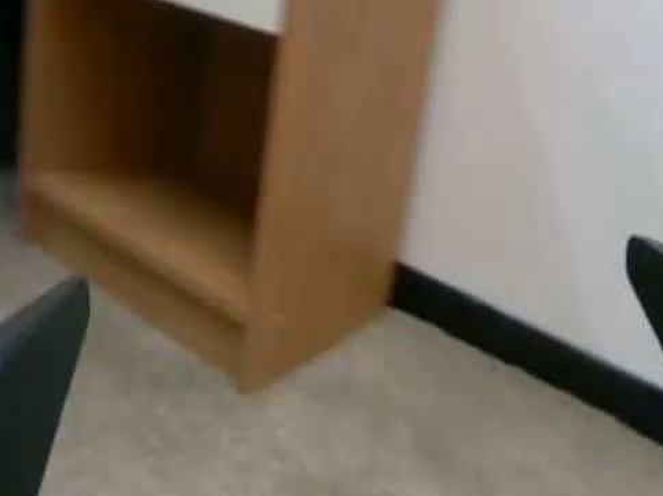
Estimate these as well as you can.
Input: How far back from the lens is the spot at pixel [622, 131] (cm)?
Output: approximately 78.1 centimetres
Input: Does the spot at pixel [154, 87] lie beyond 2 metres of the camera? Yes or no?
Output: no
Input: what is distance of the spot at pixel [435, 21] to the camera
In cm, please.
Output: approximately 86.5 centimetres
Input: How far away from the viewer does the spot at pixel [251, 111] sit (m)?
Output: approximately 1.032 metres
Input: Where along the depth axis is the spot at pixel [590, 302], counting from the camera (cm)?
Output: approximately 82.5 centimetres
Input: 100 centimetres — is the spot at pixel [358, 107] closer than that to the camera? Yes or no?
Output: yes
